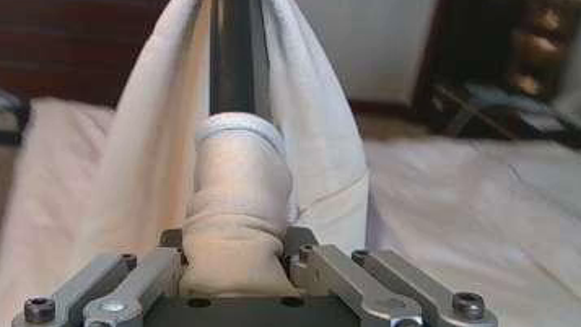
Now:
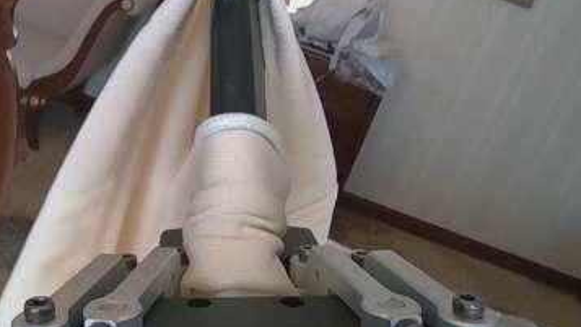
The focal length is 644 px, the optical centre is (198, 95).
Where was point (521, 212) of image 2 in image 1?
[340, 58]
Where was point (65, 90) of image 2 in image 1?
out of view
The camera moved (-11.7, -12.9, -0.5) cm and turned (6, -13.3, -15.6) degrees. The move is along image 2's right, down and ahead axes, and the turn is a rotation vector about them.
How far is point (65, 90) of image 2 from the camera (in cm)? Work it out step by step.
In image 1: out of view, so can't triangulate
Estimated depth ~ 297.2 cm
